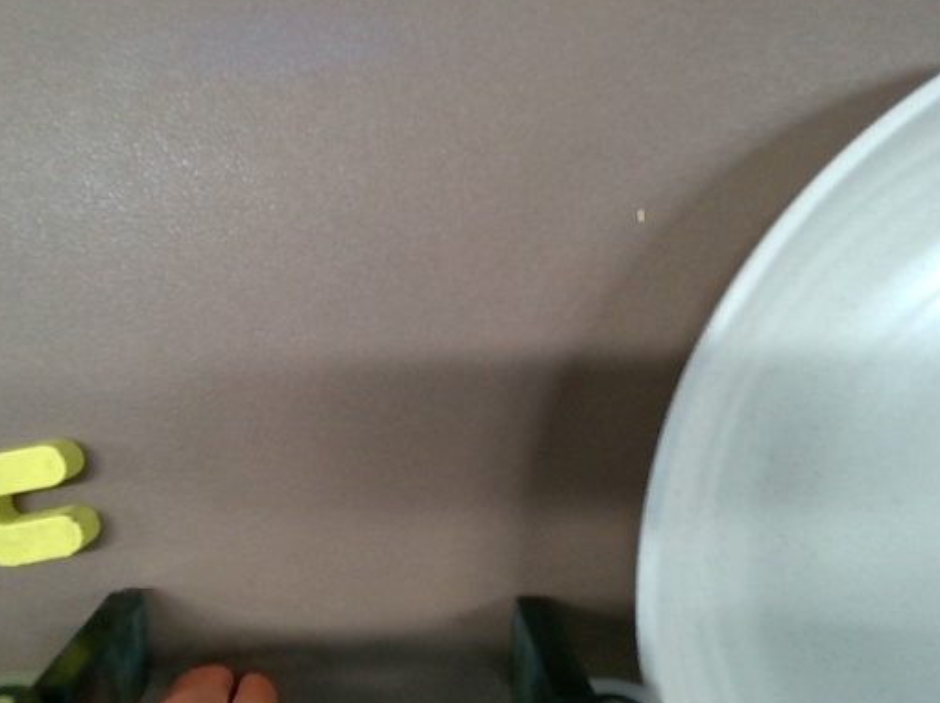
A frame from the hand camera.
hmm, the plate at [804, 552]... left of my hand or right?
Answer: Right
